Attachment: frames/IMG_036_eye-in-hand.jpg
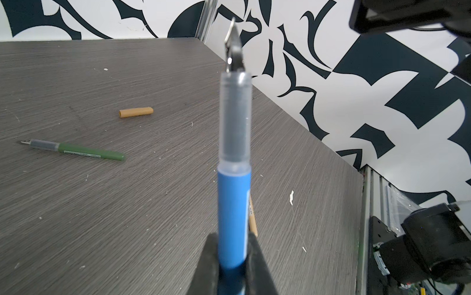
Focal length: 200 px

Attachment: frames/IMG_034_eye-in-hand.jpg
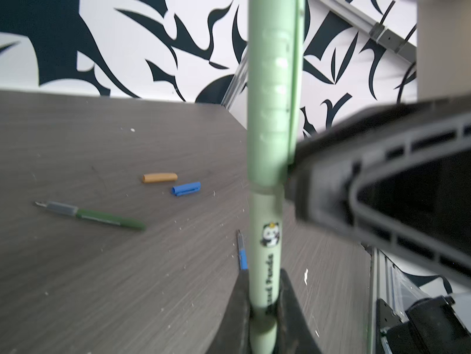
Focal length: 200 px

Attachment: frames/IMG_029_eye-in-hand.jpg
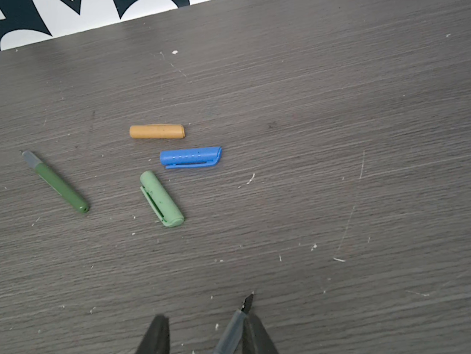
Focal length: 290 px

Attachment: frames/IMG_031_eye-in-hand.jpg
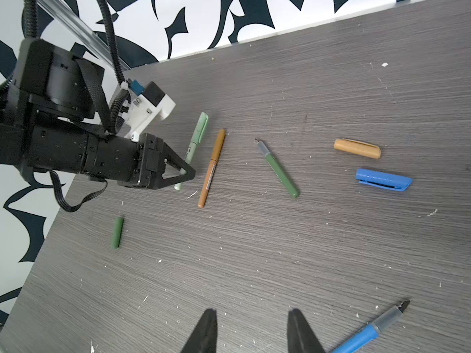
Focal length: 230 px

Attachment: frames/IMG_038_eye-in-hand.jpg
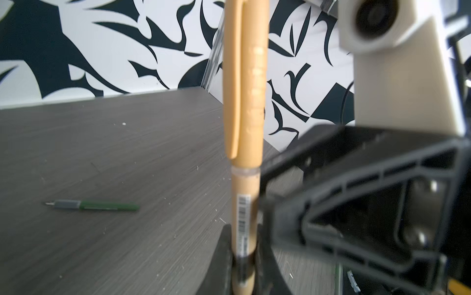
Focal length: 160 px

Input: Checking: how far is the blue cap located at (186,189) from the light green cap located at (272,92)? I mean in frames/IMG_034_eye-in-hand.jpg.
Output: about 358 mm
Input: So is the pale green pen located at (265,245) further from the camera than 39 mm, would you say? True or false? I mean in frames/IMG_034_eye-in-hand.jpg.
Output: true
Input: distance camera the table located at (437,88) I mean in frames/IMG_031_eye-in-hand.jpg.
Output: about 280 mm
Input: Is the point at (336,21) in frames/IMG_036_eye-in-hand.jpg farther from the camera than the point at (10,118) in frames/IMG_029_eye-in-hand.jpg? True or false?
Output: true
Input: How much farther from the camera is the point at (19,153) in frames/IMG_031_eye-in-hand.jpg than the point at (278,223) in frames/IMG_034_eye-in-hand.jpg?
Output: 188 mm
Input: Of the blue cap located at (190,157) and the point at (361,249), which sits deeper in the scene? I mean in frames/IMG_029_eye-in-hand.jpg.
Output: the blue cap located at (190,157)
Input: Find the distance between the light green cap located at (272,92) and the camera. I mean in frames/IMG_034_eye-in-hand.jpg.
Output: about 51 mm
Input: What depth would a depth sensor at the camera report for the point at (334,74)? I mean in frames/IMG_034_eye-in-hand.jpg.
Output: about 571 mm
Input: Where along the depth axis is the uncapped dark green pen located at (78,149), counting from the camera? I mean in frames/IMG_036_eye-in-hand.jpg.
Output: about 266 mm
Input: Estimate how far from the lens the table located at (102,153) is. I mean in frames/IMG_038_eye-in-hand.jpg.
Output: about 337 mm
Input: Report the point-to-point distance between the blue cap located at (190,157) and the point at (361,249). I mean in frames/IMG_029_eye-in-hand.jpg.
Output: about 154 mm
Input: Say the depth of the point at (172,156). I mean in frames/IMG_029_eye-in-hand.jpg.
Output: about 265 mm
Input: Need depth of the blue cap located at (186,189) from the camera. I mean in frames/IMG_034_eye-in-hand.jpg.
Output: about 392 mm
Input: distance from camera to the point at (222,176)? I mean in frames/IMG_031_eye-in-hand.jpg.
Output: about 399 mm
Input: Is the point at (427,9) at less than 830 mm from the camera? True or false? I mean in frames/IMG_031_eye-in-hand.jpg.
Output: true
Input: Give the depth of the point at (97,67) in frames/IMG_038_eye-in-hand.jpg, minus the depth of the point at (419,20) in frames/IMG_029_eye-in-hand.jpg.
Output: 74 mm
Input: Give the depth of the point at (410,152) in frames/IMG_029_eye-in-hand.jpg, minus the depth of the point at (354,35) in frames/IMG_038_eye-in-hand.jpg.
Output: 163 mm
